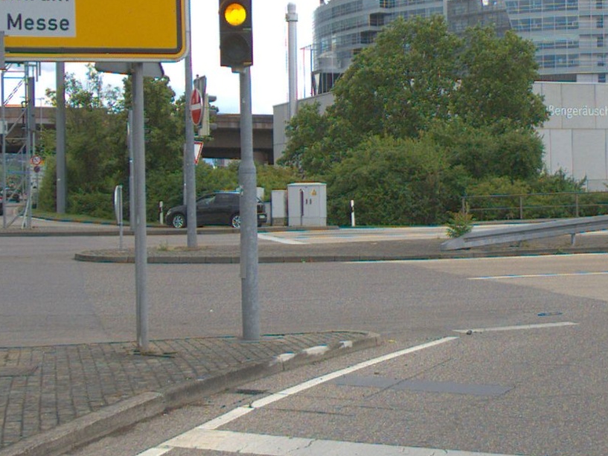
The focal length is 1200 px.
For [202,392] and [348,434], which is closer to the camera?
[348,434]

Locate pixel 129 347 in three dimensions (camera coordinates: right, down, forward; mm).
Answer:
(-1528, 1000, 10727)

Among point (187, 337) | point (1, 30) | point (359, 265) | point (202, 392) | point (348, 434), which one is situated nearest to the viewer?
point (348, 434)

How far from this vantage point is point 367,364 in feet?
33.4

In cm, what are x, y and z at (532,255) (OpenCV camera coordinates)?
(469, 55, 2447)

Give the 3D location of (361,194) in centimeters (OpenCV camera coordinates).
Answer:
(242, -135, 5079)

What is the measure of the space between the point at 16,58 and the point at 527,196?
41653mm

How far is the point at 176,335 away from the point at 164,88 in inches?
1753

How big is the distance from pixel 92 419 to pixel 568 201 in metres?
45.1

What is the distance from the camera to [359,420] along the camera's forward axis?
300 inches

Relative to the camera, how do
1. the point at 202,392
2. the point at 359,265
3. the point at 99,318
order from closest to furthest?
the point at 202,392 → the point at 99,318 → the point at 359,265

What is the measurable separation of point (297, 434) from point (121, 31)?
4.22 m

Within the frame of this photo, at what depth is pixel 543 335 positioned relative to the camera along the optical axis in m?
12.3

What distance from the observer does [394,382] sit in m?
9.18

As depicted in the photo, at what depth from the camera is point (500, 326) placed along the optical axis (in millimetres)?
12998

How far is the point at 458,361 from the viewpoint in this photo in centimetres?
1032

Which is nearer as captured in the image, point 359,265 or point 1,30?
point 1,30

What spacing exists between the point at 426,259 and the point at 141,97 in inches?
1415

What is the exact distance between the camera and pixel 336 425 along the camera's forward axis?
24.7ft

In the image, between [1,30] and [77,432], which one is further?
[1,30]

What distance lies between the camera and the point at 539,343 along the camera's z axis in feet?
38.1

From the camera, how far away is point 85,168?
64727 millimetres

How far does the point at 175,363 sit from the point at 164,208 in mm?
44687
